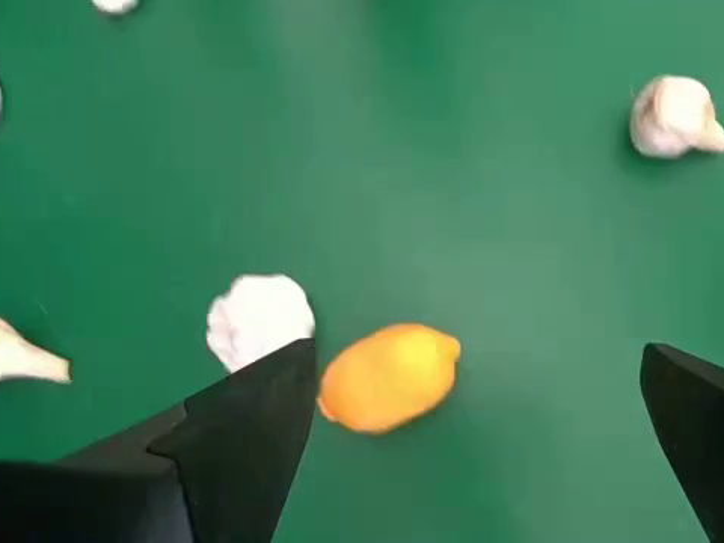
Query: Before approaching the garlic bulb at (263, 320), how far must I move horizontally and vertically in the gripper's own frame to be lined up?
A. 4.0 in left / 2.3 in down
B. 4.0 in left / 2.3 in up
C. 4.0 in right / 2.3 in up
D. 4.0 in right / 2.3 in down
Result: A. 4.0 in left / 2.3 in down
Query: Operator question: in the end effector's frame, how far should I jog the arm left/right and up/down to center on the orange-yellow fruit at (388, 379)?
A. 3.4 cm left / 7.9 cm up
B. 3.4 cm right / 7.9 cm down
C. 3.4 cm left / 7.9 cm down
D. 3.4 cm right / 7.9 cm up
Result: C. 3.4 cm left / 7.9 cm down
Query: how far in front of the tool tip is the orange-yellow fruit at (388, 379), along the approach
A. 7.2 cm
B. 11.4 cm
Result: B. 11.4 cm
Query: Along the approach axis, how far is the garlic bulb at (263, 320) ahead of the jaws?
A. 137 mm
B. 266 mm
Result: A. 137 mm
